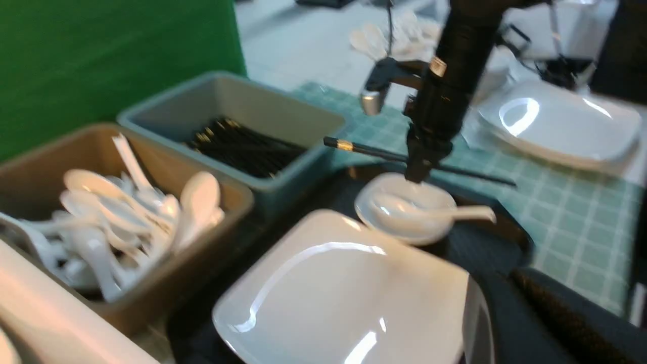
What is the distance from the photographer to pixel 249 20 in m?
1.370

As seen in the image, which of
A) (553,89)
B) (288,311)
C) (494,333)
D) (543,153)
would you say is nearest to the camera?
(494,333)

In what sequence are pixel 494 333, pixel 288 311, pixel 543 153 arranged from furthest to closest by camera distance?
pixel 543 153, pixel 288 311, pixel 494 333

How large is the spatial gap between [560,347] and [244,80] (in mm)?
775

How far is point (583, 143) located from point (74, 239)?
79.6 cm

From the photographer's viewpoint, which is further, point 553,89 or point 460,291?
point 553,89

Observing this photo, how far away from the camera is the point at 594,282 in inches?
22.44

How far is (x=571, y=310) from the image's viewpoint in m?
0.092

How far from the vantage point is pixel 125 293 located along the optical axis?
0.440m

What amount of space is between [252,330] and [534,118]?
66.8 cm

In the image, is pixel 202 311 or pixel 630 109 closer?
pixel 202 311

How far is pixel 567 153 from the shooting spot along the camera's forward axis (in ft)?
2.444

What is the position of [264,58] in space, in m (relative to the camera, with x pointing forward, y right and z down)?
(1.143, -0.152, -0.324)

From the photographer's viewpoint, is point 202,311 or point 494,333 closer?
point 494,333

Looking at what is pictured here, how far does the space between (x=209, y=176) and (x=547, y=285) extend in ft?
1.657

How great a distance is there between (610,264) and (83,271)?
64.1cm

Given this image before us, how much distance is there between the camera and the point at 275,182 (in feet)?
1.911

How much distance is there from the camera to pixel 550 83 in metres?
1.003

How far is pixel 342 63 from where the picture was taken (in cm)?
112.0

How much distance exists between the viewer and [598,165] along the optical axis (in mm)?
745

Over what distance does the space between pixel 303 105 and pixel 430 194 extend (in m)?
0.255

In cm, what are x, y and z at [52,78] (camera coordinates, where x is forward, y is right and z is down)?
(60.4, -35.8, -14.4)

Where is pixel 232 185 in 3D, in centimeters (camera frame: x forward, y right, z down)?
(57.1, -11.6, -0.3)
